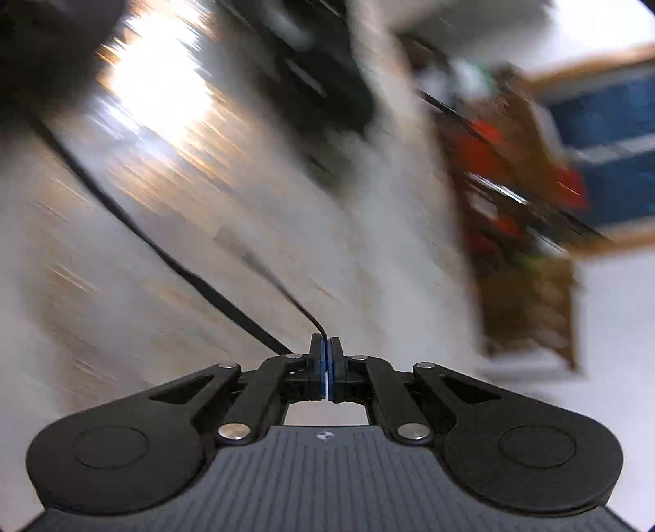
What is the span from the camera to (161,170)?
0.19 meters

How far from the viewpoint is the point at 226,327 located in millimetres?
206

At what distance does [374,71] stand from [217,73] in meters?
0.27

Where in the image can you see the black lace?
[295, 305]

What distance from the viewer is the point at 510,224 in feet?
3.80

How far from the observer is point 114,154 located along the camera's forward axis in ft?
0.54

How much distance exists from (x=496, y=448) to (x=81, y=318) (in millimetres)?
207

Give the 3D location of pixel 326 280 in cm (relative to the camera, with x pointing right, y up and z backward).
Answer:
(0.1, -1.2, -27.0)

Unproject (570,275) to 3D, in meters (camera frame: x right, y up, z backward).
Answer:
(0.764, -0.026, -0.730)

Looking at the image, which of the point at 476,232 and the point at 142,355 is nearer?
the point at 142,355

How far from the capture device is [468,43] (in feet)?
4.99

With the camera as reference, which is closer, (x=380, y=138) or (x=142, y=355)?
(x=142, y=355)

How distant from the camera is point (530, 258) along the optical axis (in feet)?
3.75

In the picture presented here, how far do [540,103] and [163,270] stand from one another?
238.9 cm

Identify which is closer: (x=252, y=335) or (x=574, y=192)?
(x=252, y=335)

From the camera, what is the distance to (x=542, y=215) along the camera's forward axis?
3.442ft

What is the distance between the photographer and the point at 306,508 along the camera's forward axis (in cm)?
3.4

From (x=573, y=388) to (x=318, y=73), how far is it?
1.25 m
